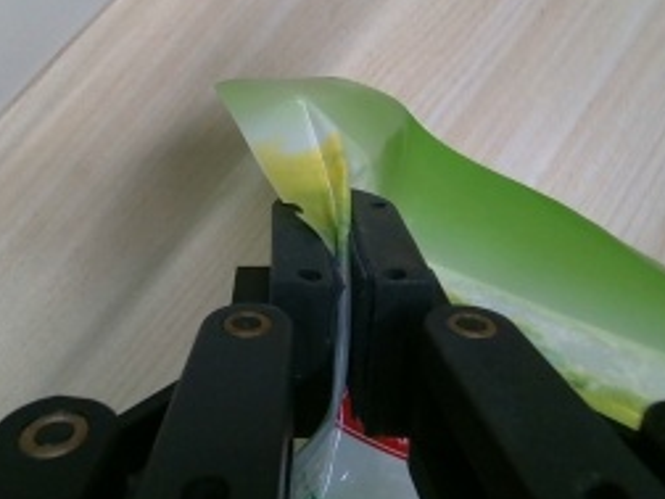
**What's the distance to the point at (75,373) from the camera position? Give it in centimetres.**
12.2

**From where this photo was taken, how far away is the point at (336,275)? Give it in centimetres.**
8.9

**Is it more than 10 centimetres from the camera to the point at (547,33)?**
Yes

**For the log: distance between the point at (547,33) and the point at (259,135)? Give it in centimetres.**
10.7

